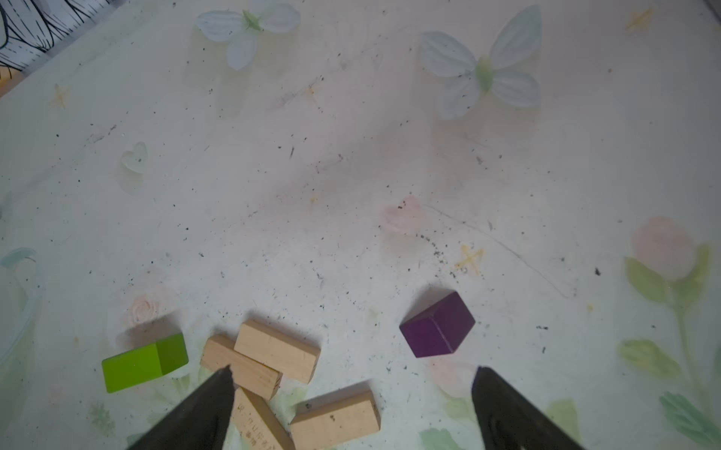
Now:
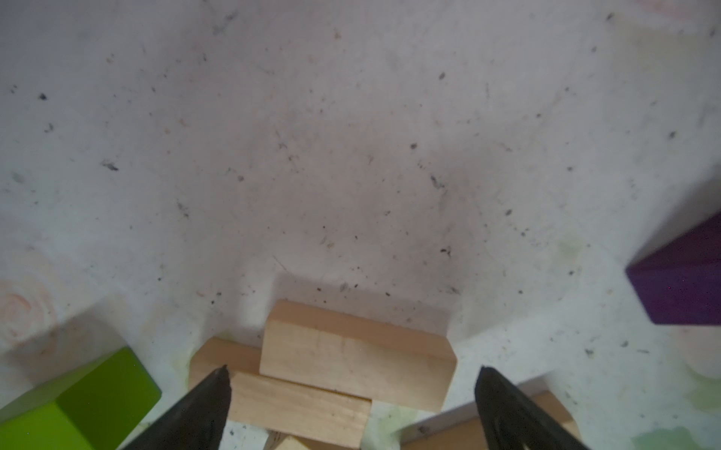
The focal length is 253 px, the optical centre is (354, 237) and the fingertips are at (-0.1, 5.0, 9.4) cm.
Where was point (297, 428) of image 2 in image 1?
[244, 383]
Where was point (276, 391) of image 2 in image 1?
[239, 360]
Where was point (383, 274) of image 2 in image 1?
[295, 313]
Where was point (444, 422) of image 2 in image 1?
[319, 403]
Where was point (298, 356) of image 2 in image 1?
[251, 343]
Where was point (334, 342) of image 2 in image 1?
[266, 338]
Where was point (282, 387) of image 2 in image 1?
[242, 359]
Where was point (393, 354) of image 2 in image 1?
[290, 348]
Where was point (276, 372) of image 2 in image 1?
[240, 350]
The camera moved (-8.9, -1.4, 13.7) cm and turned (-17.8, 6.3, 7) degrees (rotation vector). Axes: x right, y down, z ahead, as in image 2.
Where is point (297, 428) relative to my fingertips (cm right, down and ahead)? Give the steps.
Same point in image 1: (244, 383)
Lens distortion: small
Corrected for the turn = (244, 383) rotated by (17.8, -6.3, -7) degrees = (239, 308)
Shift in y = 308 - 428 = -120 px
Pixels from centre = 308 - 237 = 71 px
Depth = (focal length · move down - pixels from centre · move ahead) / shift = (253 · (-1.4) - 71 · 13.7) / (-120) = (-354.2 - 972.7) / (-120) = -1326.9 / (-120) = 11.1 cm
Right of the camera ≈ -2.5 cm
Down from the camera ≈ 7.9 cm
From the fingertips = (right, down, depth) - fingertips = (-2.5, 7.9, 11.1) - (-0.1, 5.0, 9.4) = (-2.4, 2.9, 1.7) cm
Would closing now pinch that exact spot? no
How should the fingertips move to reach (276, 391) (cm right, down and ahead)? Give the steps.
Same point in image 1: (239, 360)
Lens distortion: small
Corrected for the turn = (239, 360) rotated by (17.8, -6.3, -7) degrees = (228, 291)
Shift in y = 291 - 391 = -100 px
Pixels from centre = 291 - 237 = 54 px
Depth = (focal length · move down - pixels from centre · move ahead) / shift = (253 · (-1.4) - 54 · 13.7) / (-100) = (-354.2 - 739.8) / (-100) = -1094 / (-100) = 10.9 cm
Right of the camera ≈ -3.3 cm
Down from the camera ≈ 6.2 cm
From the fingertips = (right, down, depth) - fingertips = (-3.3, 6.2, 10.9) - (-0.1, 5.0, 9.4) = (-3.2, 1.2, 1.5) cm
Would closing now pinch that exact spot? maybe
